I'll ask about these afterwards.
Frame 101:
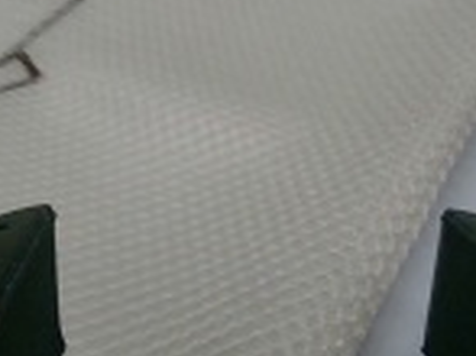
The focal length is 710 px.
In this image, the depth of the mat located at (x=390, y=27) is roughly 0.218 metres.
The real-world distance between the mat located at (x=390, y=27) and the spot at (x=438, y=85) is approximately 0.029 metres.
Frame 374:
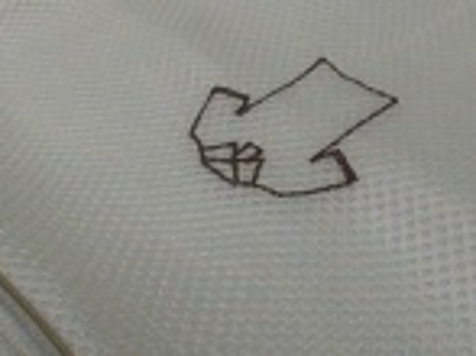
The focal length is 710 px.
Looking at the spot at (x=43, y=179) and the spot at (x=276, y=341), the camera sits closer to the spot at (x=276, y=341).
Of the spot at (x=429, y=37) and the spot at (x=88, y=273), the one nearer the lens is the spot at (x=88, y=273).
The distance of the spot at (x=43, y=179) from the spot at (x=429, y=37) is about 0.146 metres.
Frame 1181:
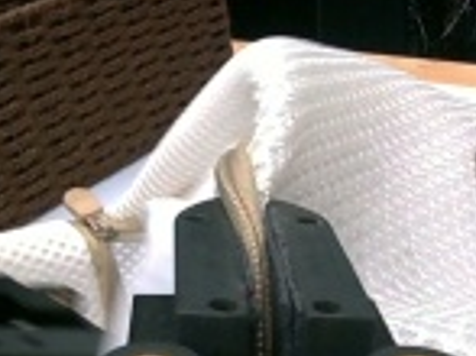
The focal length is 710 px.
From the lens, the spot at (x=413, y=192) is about 0.197 metres away.
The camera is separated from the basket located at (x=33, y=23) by 0.392 metres.
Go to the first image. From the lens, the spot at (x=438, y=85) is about 0.198 metres away.
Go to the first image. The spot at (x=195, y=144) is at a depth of 0.185 metres.
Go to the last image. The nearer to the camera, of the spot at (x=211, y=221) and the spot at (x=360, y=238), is the spot at (x=211, y=221).
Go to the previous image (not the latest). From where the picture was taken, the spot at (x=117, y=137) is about 0.228 metres away.
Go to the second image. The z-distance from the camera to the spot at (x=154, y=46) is 0.265 metres.
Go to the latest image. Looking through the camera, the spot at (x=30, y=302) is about 0.173 metres away.
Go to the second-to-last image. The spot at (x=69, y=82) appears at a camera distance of 0.250 metres.
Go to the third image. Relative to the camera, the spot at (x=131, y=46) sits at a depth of 0.442 metres.
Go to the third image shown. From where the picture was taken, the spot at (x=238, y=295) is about 0.082 metres away.
